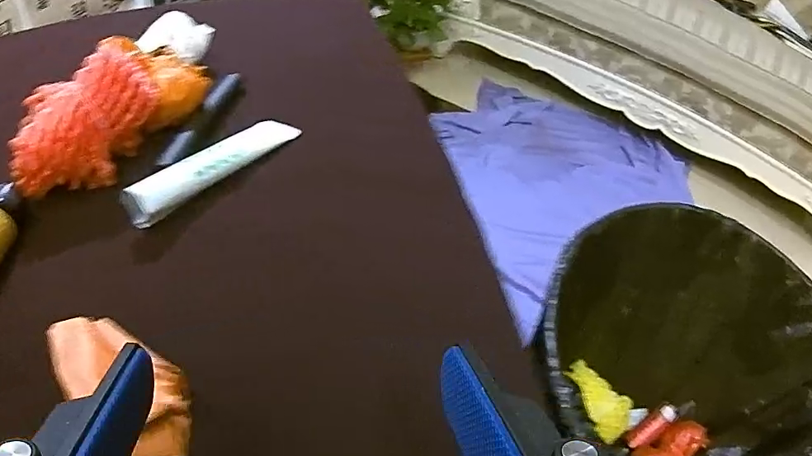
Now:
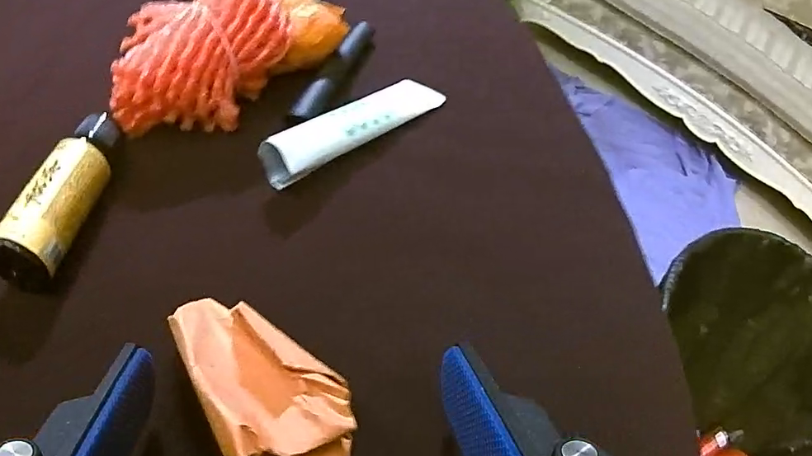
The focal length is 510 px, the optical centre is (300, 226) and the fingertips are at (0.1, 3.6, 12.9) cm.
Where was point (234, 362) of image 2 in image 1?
[94, 363]
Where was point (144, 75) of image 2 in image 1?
[33, 148]
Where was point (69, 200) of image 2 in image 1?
out of view
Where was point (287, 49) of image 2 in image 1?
[152, 109]
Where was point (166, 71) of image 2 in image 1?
[50, 142]
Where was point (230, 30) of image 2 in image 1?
[99, 101]
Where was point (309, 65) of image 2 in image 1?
[177, 120]
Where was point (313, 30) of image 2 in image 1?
[175, 89]
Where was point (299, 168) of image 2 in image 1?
[156, 209]
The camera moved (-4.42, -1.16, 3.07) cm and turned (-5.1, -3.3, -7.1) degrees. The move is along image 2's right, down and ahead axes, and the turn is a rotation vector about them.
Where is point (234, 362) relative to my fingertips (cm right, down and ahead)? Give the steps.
Match in image 1: (94, 363)
Lens distortion: too large to triangulate
Depth by eye ≈ 11.7 cm
Right of the camera = (x − centre x) × depth ÷ focal length = (234 − 300) × 11.7 ÷ 510 = -1.5 cm
Down from the camera = (y − centre y) × depth ÷ focal length = (362 − 226) × 11.7 ÷ 510 = 3.1 cm
From the fingertips = (right, down, depth) − fingertips = (-1.5, 3.1, 11.7) − (0.1, 3.6, 12.9) = (-1.6, -0.5, -1.2) cm
If I closed now, would that point be between the fingertips? yes
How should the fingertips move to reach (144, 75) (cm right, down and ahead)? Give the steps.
Match in image 1: (33, 148)
Lens distortion: too large to triangulate
Depth by eye ≈ 17.3 cm
Right of the camera ≈ -5.6 cm
Down from the camera ≈ -5.5 cm
From the fingertips = (right, down, depth) − fingertips = (-5.6, -5.5, 17.3) − (0.1, 3.6, 12.9) = (-5.7, -9.1, 4.4) cm
If I closed now, would that point be between the fingertips? no
